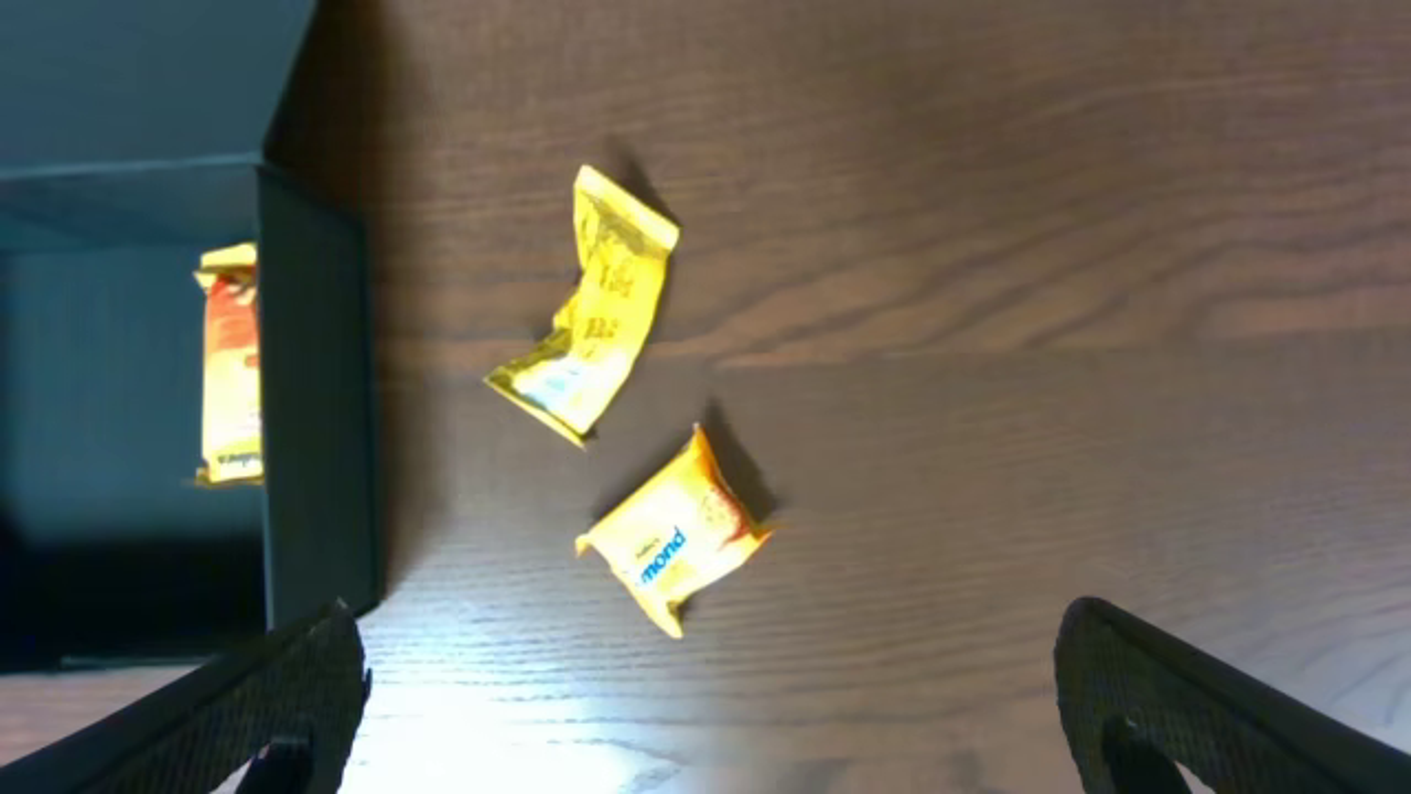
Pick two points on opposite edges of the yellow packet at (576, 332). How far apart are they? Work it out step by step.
Physical size ~ 10.5 cm
Edge pixels: (539, 417), (636, 201)
Apparent size = sqrt((636 - 539)**2 + (417 - 201)**2) = 237 px
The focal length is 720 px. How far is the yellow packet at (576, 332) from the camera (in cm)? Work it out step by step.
Depth = focal length * physical size / apparent size = 720 * 10.5 / 237 = 31.9 cm
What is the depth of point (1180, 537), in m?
0.33
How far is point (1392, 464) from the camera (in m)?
0.33
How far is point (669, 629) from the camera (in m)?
0.32
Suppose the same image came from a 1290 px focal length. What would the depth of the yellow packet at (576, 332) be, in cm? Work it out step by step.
Depth = focal length * physical size / apparent size = 1290 * 10.5 / 237 = 57.2 cm
